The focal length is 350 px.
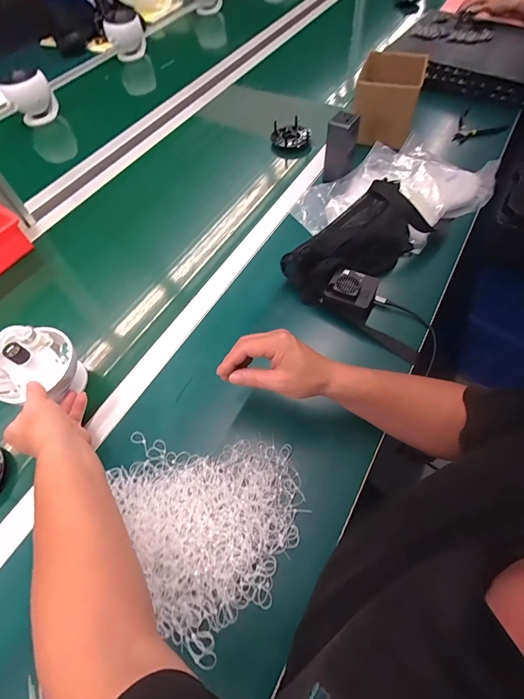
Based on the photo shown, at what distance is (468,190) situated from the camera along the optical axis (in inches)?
29.09

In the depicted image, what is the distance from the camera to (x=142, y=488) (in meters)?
0.452

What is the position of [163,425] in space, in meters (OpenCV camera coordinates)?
(-0.146, 0.114, 0.515)

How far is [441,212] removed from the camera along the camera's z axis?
0.704 meters

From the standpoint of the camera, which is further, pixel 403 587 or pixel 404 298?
pixel 404 298

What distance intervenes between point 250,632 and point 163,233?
0.858 m

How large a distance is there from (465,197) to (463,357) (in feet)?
1.886

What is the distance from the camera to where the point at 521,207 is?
0.771 meters

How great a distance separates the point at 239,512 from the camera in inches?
16.92

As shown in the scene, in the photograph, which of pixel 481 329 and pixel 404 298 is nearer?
pixel 404 298

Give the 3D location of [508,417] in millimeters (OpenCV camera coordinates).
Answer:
(227, 63, 320)

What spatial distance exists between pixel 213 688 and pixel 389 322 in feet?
1.785

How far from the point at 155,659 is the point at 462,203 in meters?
0.875

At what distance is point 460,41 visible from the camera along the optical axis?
0.971 meters

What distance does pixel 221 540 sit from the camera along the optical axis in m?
0.411

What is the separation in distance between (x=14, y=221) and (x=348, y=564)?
2.625 ft

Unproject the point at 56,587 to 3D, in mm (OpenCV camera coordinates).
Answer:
(-170, 197, 288)

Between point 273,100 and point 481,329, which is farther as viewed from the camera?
point 481,329

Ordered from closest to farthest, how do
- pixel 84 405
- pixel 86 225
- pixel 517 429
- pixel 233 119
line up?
pixel 517 429, pixel 84 405, pixel 86 225, pixel 233 119

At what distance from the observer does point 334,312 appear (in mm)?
592

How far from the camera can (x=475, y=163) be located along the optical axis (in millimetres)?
929

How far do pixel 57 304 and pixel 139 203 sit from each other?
353 millimetres

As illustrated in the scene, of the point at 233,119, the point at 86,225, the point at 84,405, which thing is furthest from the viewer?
the point at 233,119
